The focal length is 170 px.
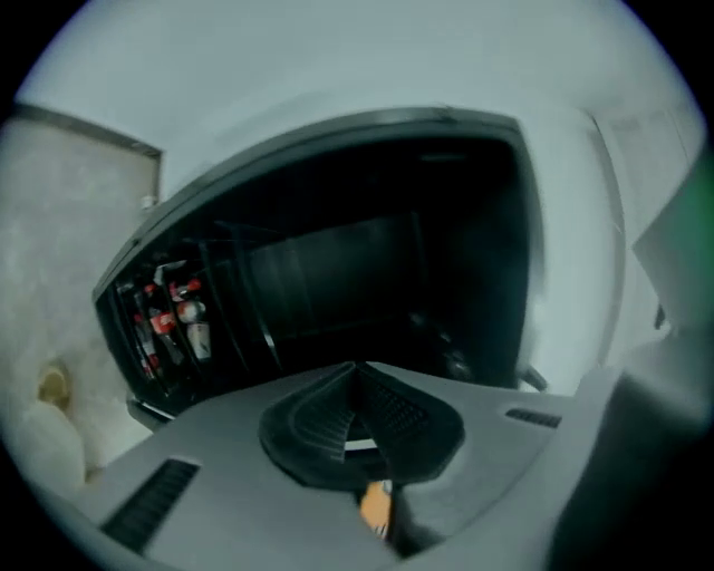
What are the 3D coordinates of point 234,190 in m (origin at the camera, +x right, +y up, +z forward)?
(-0.107, 0.081, 0.117)

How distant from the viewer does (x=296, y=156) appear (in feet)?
0.35

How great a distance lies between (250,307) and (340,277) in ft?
0.96

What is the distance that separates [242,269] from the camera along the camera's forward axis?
42.7 centimetres

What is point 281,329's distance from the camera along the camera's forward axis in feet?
1.56

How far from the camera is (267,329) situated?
0.47 m

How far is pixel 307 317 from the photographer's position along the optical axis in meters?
0.47

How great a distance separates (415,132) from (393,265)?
333mm

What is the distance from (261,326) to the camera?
47.3 cm

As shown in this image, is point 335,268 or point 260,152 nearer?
point 260,152

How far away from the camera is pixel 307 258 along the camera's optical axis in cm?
42.4

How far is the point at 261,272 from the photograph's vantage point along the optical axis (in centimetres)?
43.4

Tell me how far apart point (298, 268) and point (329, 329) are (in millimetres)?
193

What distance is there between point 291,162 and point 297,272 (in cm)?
34.8

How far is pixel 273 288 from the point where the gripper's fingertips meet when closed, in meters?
0.42

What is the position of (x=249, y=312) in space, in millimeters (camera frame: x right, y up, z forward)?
(-330, -91, 461)

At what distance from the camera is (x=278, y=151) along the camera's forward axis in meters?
0.10

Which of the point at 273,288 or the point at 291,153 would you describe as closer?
the point at 291,153

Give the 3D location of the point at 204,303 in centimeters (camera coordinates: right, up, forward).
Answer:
(-44.3, -6.0, 39.0)

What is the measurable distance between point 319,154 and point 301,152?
14mm

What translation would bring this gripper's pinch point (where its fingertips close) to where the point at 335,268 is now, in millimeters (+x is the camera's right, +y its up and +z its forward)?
(-65, 92, 321)

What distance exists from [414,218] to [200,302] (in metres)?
0.62
